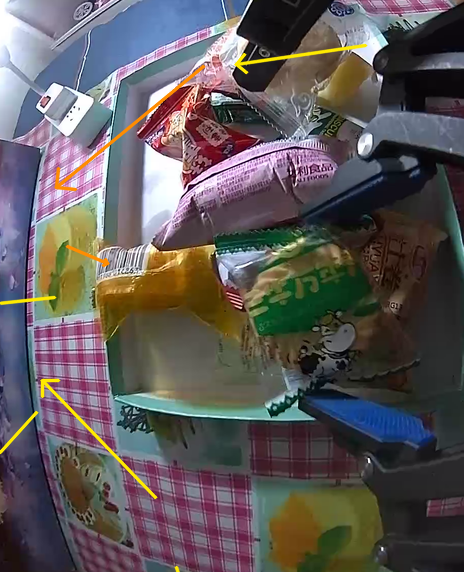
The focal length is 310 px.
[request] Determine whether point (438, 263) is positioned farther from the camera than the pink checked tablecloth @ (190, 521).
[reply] Nope
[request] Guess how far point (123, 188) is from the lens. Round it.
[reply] 24 cm.
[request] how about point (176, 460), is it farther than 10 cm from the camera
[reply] Yep
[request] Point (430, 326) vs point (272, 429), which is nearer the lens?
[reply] Point (430, 326) is in front.
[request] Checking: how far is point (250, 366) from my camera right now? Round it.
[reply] Roughly 19 cm.
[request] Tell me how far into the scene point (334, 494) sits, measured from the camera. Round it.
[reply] I'd estimate 17 cm.
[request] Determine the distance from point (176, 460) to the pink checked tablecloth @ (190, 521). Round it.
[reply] About 6 cm.
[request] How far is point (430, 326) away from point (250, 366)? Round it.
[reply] Best guess: 11 cm.
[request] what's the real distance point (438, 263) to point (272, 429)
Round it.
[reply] Roughly 15 cm.
